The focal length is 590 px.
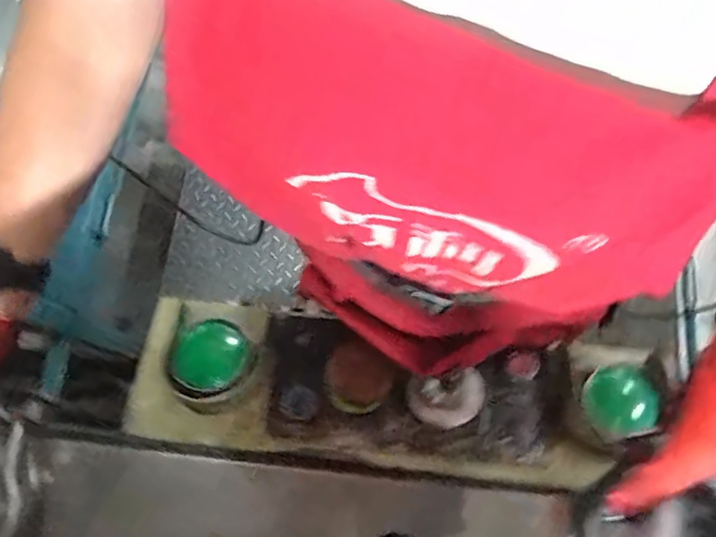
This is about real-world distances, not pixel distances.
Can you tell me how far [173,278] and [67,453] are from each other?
2.750 feet

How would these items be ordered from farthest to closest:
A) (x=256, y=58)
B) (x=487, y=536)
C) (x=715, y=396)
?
(x=487, y=536)
(x=715, y=396)
(x=256, y=58)

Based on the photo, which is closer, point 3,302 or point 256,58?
point 256,58

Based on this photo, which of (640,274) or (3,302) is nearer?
(640,274)

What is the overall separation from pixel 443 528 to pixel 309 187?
0.355 meters

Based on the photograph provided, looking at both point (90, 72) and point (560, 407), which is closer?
point (90, 72)

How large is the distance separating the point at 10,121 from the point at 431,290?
29.7cm

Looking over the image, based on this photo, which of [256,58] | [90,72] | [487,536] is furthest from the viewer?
[487,536]

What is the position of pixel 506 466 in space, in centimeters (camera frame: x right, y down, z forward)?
(13.2, 17.6, 52.4)

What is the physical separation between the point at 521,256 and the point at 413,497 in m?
0.317

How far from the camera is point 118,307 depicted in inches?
60.20

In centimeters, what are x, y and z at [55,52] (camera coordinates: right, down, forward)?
(-18.9, -13.5, 37.0)

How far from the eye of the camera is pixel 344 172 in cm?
26.1

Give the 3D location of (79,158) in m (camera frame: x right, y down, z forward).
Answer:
(-0.189, -0.075, 0.402)

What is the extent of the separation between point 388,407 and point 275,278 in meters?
0.852

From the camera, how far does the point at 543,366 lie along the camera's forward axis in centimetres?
56.1

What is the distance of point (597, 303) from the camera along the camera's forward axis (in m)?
0.342

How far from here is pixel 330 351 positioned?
1.756 ft

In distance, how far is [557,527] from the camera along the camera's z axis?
49.1cm

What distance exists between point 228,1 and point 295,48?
0.101 feet

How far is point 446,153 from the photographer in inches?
9.64

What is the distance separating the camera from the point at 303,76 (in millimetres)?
236

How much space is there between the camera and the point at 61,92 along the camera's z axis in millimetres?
381
